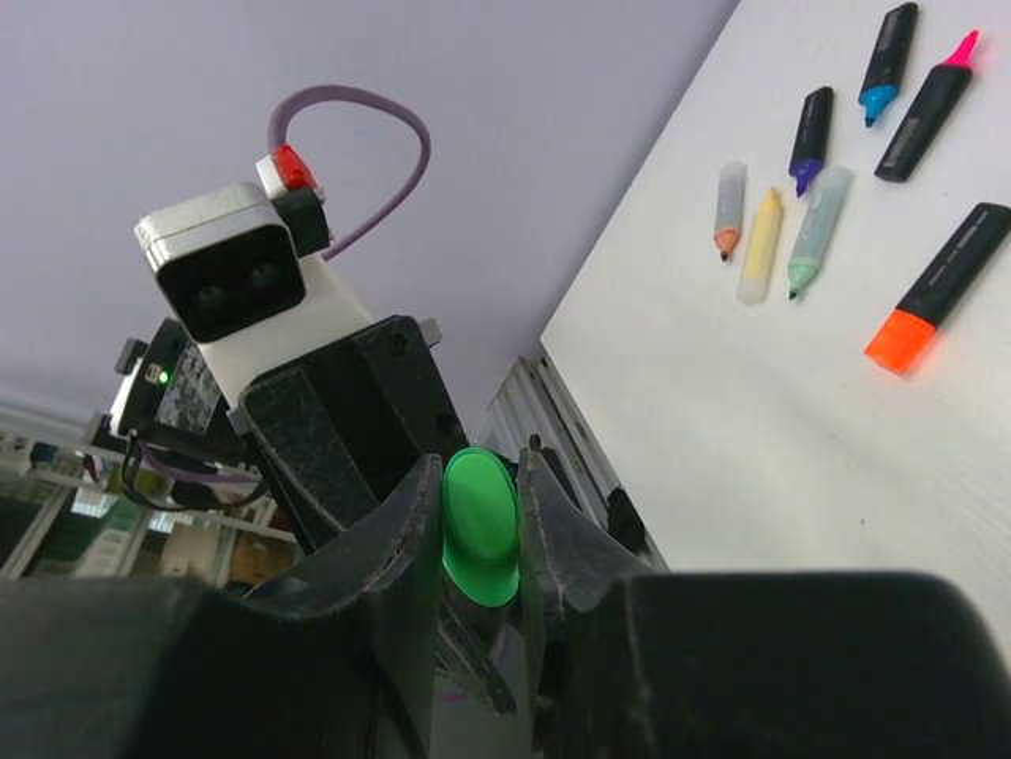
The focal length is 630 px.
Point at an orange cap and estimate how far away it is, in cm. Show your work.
Position in the image: (904, 336)
Opposite edges: (881, 366), (916, 317)
Size in the image = √((916 - 881)² + (366 - 317)²) = 60 px
Actual size ≈ 3.3 cm
Distance from the camera = focal length · actual size / size in the image = 630 · 3.3 / 60 = 34.6 cm
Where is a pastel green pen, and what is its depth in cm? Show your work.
Position in the image: (833, 181)
Opposite edges: (794, 297), (837, 166)
Size in the image = √((837 - 794)² + (297 - 166)²) = 138 px
Actual size ≈ 10.1 cm
Distance from the camera = focal length · actual size / size in the image = 630 · 10.1 / 138 = 46.1 cm
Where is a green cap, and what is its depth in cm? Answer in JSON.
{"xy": [479, 490], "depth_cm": 13.1}
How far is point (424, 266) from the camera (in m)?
0.77
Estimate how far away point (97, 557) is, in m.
2.54
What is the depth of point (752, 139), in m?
0.56
